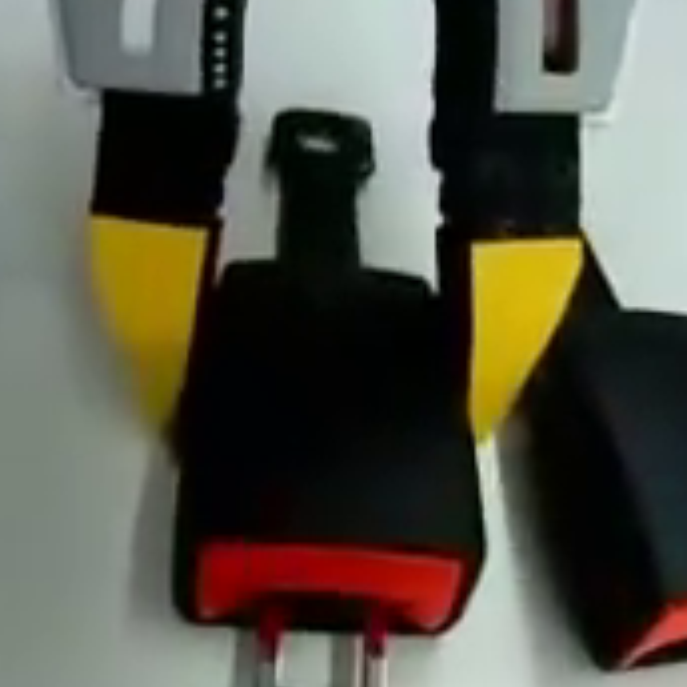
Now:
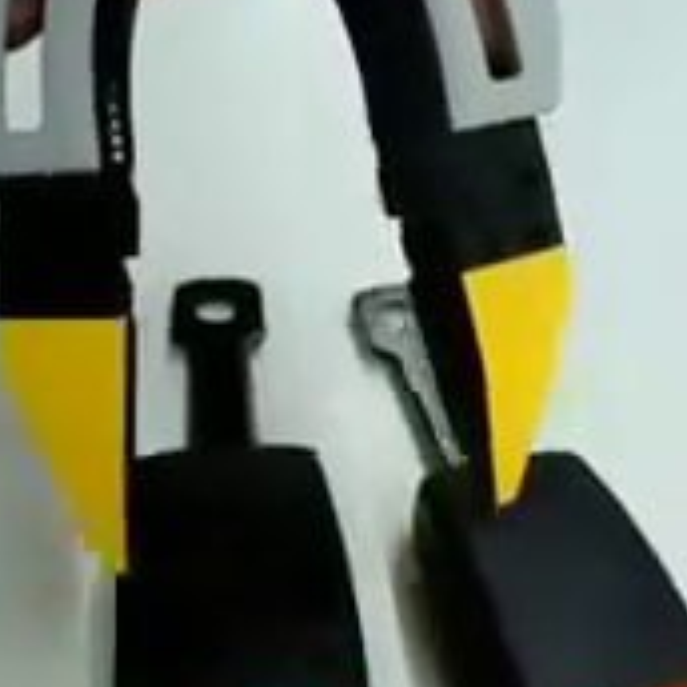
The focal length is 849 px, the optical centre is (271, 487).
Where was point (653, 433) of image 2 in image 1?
out of view
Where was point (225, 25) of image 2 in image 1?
out of view
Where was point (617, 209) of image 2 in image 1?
out of view
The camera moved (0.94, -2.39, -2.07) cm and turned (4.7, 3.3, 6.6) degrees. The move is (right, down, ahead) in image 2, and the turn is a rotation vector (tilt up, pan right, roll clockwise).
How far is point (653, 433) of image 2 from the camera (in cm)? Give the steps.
Match in image 1: out of view, so can't triangulate
Estimated depth ≈ 24.2 cm
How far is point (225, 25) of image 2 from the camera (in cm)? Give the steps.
Match in image 1: out of view, so can't triangulate
Estimated depth ≈ 40.6 cm
